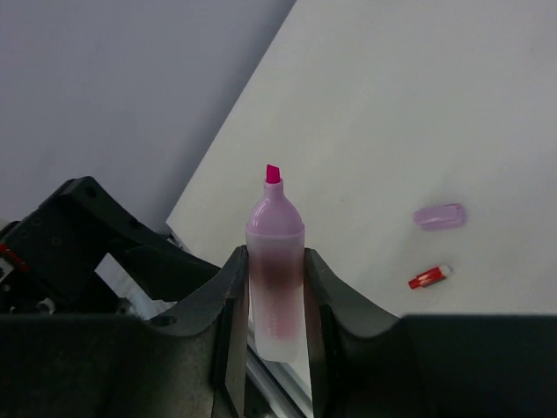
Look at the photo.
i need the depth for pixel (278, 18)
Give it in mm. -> 634 mm.
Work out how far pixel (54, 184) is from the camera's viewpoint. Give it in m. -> 0.535 m.
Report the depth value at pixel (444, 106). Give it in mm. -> 383 mm.
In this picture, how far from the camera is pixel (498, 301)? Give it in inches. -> 11.7 in.
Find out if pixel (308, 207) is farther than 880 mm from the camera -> No.
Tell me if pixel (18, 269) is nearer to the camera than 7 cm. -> No.
